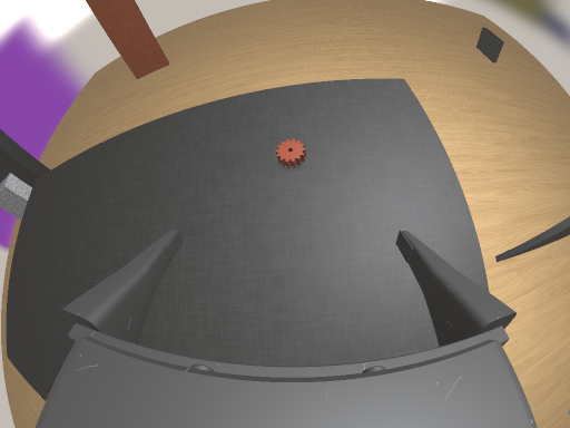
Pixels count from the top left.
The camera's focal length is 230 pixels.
I'm checking: the gear located at column 291, row 153 further than 200 millimetres from the camera? Answer in JSON.

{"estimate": true}

Is the point at column 254, row 175 more in the foreground than the point at column 293, row 232? Answer in JSON.

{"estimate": false}

Is it the point at column 149, row 198 or the point at column 156, row 298 that's closer to the camera? Answer in JSON.

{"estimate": "point at column 156, row 298"}

